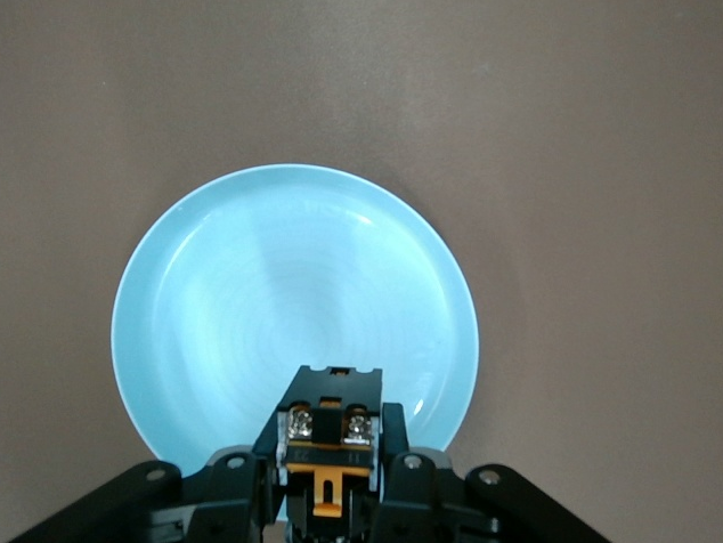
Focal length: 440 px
Quick one: how much further out is the plate near x=282, y=283 than the switch near x=327, y=400? Use a full sentence.
The depth gap between the switch near x=327, y=400 and the farther plate near x=282, y=283 is 4.0 in.
If I'm looking through this camera, how far away is the spot at x=197, y=226? Use a full sentence.
The distance from the camera to the spot at x=197, y=226 is 9.0 in.
In this photo, does the spot at x=214, y=181 lie less than 20 in from the point the shot was taken from?
Yes
What's the camera depth reading for the spot at x=126, y=374? Use a full sentence.
The z-distance from the camera to the spot at x=126, y=374 is 9.0 in.
The spot at x=126, y=374 is how far from the switch near x=327, y=400? Use a full sentence.
The Euclidean distance from the switch near x=327, y=400 to the spot at x=126, y=374 measures 5.8 in.
